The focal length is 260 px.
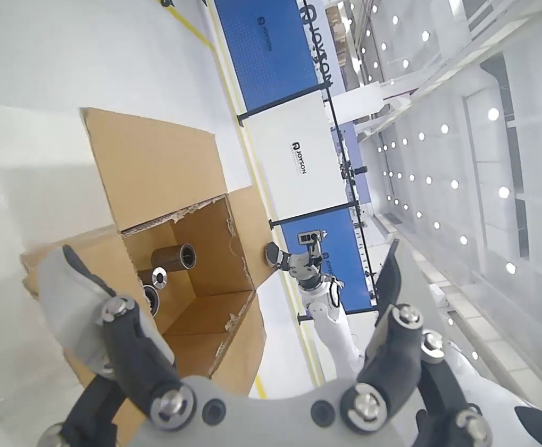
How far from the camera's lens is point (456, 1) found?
406.5 centimetres

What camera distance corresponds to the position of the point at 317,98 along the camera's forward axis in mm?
2863

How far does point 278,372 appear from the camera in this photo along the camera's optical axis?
2.556 metres

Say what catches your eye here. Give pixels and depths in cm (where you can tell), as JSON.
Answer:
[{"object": "box", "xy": [158, 161], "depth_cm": 31.4}, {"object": "cylinder", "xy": [175, 257], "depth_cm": 47.4}, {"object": "ring", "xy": [158, 276]}]

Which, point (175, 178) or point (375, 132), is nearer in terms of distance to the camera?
point (175, 178)

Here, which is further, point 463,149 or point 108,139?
point 463,149

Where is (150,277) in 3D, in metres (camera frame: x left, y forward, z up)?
(0.205, 0.426, -0.092)

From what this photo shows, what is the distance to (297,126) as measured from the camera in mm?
2995

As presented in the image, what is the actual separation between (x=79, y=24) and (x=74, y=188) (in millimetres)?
1374

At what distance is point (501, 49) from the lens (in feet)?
12.871

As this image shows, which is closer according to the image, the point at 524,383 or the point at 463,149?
the point at 524,383

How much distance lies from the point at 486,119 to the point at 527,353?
4372 mm

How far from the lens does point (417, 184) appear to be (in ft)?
22.810

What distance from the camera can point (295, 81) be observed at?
2.879 metres

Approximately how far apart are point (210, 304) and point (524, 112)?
18.771ft

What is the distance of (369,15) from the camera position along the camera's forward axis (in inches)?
250.09

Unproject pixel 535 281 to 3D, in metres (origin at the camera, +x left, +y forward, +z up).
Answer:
(-4.673, 4.181, -1.021)

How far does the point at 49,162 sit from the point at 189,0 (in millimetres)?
3138
